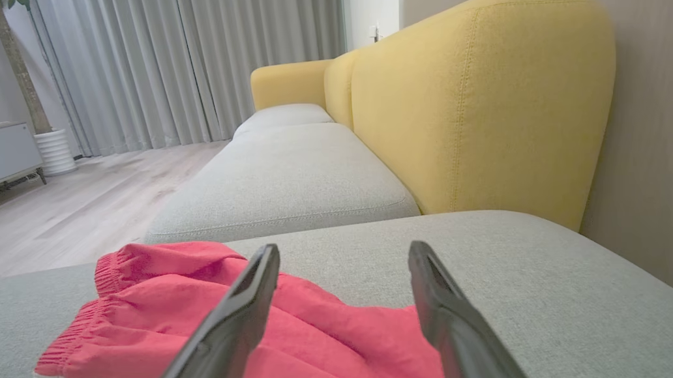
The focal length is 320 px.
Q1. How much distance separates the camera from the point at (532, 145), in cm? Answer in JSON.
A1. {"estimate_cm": 55.0}

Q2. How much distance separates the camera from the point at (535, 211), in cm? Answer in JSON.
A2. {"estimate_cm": 59.4}

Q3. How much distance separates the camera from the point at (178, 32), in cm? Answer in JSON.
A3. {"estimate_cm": 327.3}

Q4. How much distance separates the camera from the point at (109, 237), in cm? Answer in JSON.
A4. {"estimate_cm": 140.1}

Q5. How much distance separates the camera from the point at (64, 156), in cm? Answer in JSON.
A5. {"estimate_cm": 277.4}

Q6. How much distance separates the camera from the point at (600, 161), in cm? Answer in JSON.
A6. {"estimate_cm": 60.5}

